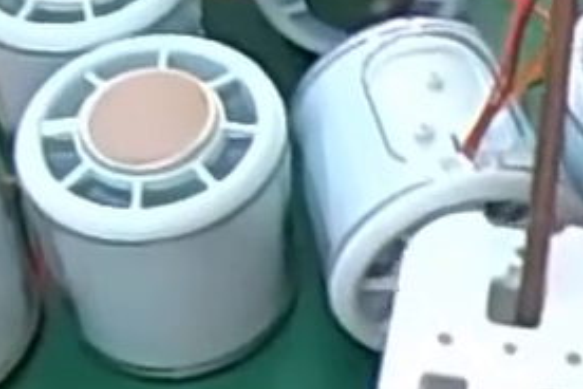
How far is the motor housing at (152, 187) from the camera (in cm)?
35.5
